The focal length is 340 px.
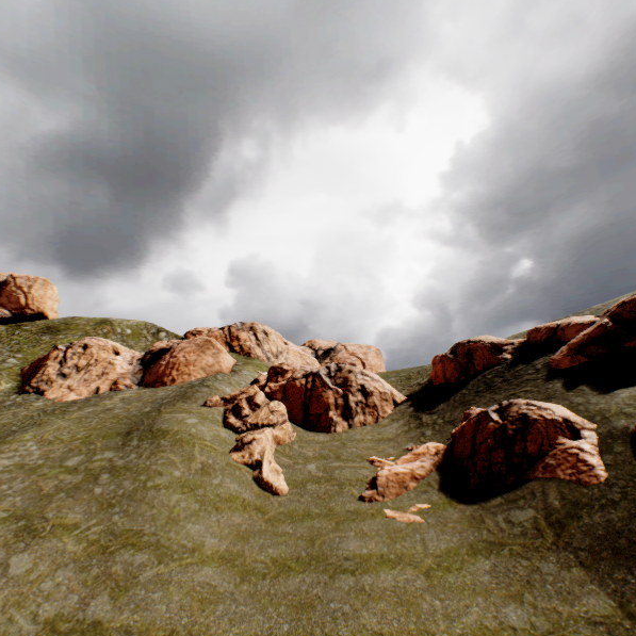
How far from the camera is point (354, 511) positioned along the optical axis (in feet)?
48.1

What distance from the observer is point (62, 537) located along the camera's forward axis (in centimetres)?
1266

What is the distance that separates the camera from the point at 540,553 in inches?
405

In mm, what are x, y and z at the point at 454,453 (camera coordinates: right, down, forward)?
(6986, 7003, 17361)

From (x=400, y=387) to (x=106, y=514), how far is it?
2874 centimetres

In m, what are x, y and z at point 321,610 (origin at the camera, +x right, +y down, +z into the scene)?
(0.09, 8.47, 9.56)

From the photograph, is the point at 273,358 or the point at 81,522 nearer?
the point at 81,522

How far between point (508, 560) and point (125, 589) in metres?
12.1

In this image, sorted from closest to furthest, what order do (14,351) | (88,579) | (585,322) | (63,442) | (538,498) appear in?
(88,579), (538,498), (63,442), (585,322), (14,351)

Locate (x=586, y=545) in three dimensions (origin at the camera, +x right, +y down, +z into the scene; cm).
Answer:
(783, 669, 984)

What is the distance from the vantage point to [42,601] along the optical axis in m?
10.2

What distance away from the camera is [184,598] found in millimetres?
10310

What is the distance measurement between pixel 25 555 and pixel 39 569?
1.07m

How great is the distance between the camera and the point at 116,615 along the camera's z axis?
976 cm

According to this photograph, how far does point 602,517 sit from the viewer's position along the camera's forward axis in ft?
34.0

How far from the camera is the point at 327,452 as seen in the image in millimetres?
21970

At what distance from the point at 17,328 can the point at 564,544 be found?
227 ft

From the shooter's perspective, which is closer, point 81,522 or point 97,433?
point 81,522

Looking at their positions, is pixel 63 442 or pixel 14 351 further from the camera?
pixel 14 351

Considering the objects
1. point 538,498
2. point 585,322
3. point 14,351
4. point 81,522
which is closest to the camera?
point 538,498

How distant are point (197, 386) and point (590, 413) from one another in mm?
26681

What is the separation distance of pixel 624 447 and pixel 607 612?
6.39 metres

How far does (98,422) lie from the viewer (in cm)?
2326
